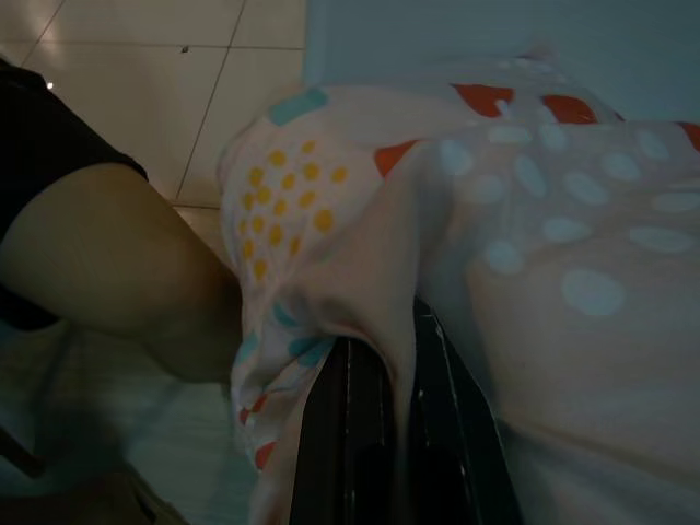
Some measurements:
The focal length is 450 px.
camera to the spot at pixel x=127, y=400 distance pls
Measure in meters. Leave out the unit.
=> 0.863
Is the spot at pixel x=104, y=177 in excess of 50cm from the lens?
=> No
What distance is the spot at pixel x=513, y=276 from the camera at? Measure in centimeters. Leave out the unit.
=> 9.7
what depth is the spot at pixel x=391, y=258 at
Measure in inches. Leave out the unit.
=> 3.3
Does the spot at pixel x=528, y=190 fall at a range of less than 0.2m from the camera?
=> Yes
